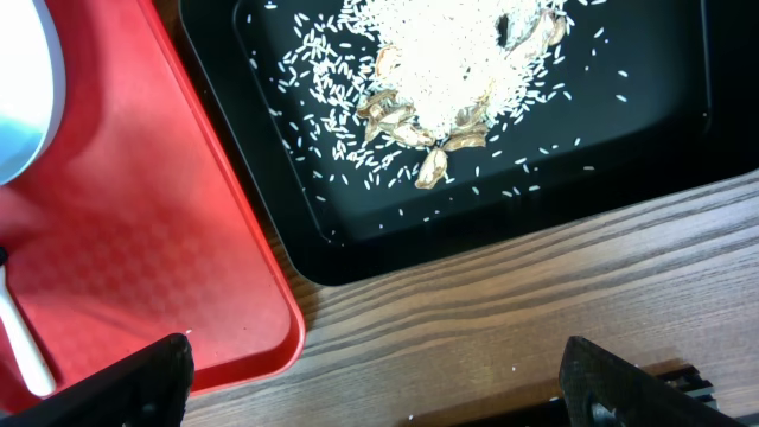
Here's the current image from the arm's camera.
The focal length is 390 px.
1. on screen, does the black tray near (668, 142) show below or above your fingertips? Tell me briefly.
In the photo, the black tray near (668, 142) is above the fingertips.
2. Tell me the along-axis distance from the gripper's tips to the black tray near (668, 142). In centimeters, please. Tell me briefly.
I'd say 15.2cm.
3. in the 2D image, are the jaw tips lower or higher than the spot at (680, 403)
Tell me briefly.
The jaw tips are higher in the 2D image.
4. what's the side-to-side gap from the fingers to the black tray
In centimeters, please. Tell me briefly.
For the black tray: 17.2cm to the right.
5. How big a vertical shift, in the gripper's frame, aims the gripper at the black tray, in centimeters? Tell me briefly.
1.5cm up in the tool frame.
